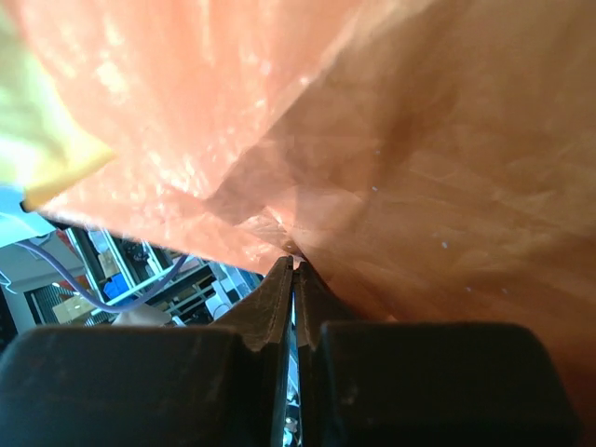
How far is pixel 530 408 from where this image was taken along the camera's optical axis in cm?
3.0

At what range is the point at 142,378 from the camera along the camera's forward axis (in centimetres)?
3.1

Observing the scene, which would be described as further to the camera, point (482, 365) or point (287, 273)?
point (287, 273)

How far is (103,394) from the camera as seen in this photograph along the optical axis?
3.0cm

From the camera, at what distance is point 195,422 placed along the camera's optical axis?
3.4 cm

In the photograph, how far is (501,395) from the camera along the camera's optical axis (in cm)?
3.0

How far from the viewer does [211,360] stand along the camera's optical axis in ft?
0.127

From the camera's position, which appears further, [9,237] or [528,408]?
[9,237]

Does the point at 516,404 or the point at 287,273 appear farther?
the point at 287,273

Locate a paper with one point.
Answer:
(419, 140)

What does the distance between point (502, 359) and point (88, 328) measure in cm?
3.8

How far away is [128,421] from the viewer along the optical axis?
0.029 m

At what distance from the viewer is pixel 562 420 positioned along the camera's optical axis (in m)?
0.029

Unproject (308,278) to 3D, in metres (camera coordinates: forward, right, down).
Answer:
(0.118, 0.003, 0.018)

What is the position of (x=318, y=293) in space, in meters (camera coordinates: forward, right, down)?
(0.104, 0.005, 0.020)
